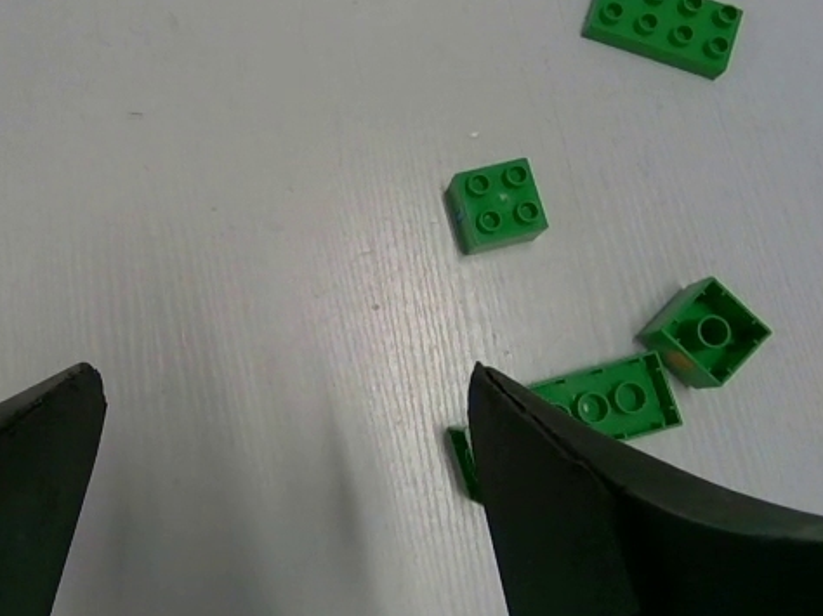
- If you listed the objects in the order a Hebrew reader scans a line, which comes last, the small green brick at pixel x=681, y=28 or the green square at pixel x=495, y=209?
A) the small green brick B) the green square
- B
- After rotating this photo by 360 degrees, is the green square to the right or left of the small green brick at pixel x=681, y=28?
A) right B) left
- B
